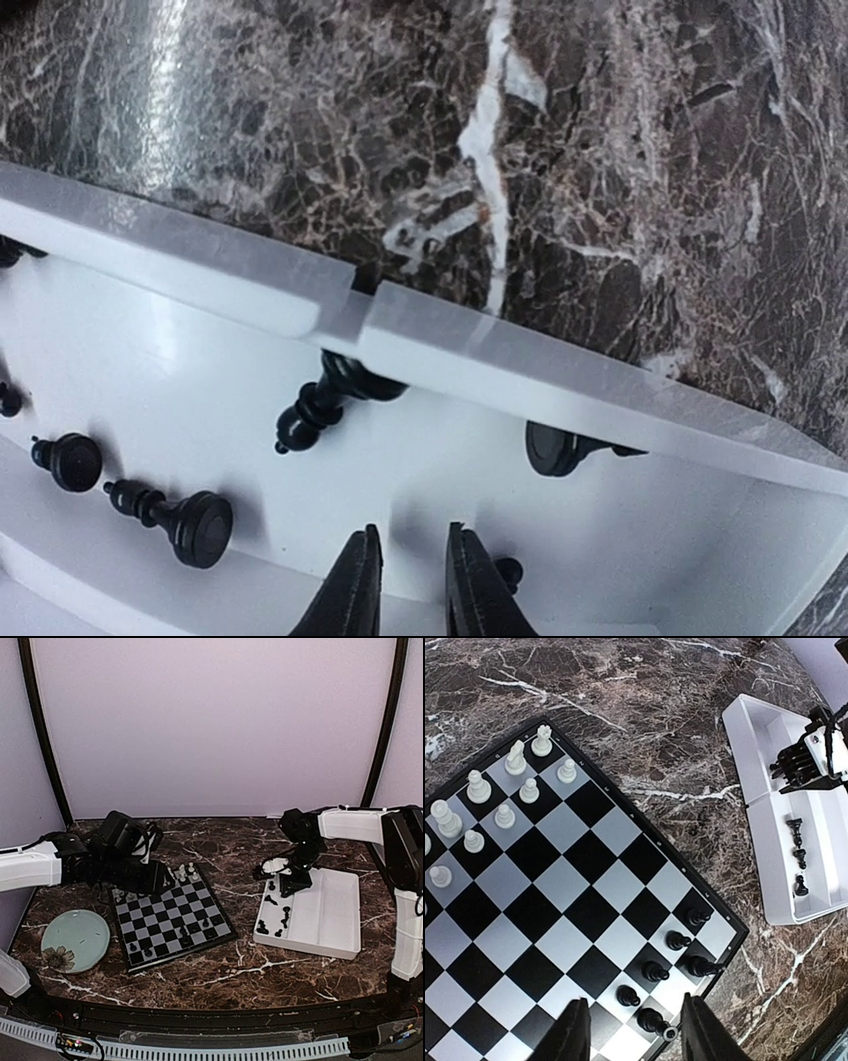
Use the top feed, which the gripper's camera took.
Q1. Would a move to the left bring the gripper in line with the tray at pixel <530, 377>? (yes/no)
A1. no

